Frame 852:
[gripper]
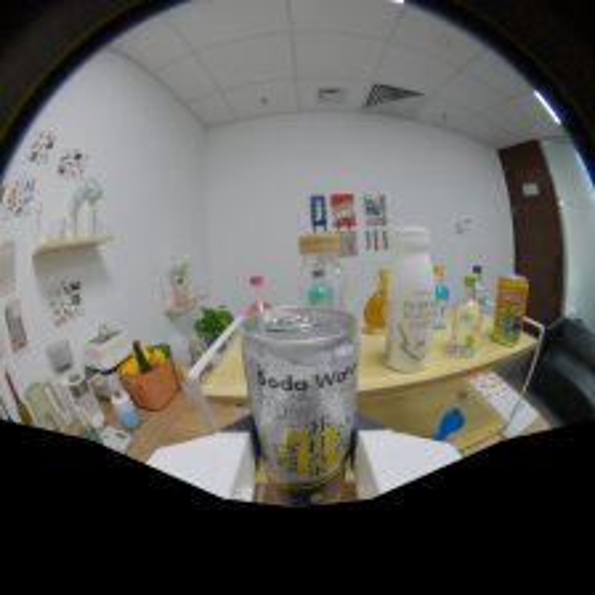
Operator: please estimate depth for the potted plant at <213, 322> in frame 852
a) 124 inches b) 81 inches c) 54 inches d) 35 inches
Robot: c) 54 inches
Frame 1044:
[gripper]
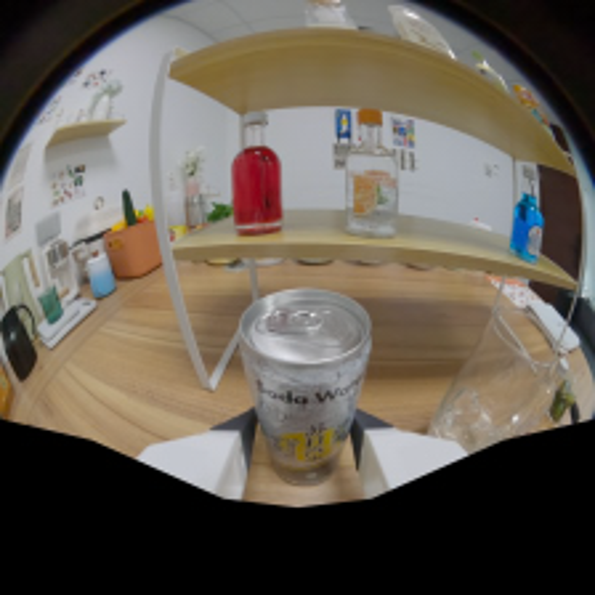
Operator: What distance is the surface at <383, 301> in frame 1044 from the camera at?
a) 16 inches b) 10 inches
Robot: a) 16 inches
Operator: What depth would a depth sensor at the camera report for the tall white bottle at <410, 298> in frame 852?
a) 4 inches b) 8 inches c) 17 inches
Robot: b) 8 inches
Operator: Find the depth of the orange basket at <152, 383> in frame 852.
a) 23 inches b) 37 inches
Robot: a) 23 inches
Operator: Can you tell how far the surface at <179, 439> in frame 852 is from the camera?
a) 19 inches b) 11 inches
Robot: a) 19 inches
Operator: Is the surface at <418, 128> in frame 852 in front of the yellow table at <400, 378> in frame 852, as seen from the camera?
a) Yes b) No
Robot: b) No
